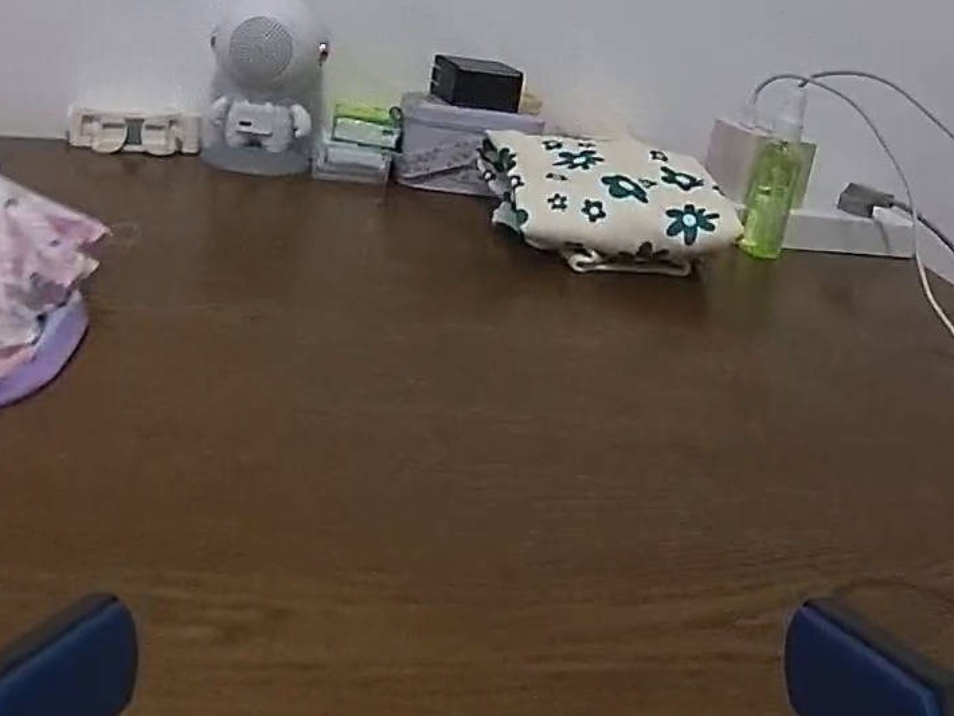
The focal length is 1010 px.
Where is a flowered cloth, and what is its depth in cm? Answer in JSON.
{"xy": [595, 202], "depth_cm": 58.3}
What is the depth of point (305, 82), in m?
0.694
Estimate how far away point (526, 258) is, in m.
0.602
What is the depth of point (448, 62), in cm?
72.2
